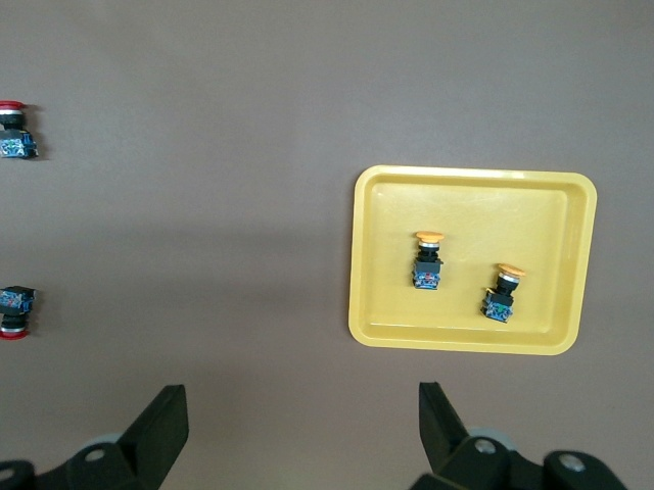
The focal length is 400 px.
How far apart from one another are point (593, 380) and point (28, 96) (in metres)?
0.954

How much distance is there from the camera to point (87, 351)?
63.7 centimetres

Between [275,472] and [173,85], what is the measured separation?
0.631 meters

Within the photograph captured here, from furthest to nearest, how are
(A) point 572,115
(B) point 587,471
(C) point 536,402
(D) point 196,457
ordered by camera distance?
(D) point 196,457 → (C) point 536,402 → (A) point 572,115 → (B) point 587,471

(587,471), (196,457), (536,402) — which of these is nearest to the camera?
(587,471)

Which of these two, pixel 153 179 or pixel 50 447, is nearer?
pixel 153 179

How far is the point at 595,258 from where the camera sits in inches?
22.69

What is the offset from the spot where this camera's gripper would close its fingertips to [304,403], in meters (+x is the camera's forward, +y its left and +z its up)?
(0.470, 0.030, -0.193)

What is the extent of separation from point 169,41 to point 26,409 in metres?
0.641

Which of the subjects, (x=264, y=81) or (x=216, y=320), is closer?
(x=264, y=81)

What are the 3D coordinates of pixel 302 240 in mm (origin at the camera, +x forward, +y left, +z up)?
(593, 39, 9)

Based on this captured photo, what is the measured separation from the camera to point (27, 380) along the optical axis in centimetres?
65.0

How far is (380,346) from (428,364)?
9.1 cm

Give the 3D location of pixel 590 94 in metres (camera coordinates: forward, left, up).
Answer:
(0.542, -0.361, 0.211)

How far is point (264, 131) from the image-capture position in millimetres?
571

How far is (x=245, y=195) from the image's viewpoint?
0.586 metres

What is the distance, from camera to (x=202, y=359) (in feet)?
2.066

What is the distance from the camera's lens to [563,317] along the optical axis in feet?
1.912

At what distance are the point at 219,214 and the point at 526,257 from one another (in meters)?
0.462

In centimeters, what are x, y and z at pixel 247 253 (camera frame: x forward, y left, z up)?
(60.0, 12.4, -1.1)

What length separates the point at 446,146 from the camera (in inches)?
22.14

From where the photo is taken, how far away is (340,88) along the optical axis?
21.92 inches

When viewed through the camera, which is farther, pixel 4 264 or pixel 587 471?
pixel 4 264

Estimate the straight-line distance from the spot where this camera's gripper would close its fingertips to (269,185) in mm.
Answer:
452

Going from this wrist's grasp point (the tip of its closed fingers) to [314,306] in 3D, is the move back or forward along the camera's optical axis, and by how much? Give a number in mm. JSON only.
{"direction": "forward", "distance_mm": 444}

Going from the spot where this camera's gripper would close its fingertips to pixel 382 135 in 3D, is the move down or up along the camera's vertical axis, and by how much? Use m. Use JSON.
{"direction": "up", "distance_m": 0.219}

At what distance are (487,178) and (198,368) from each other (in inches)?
20.72
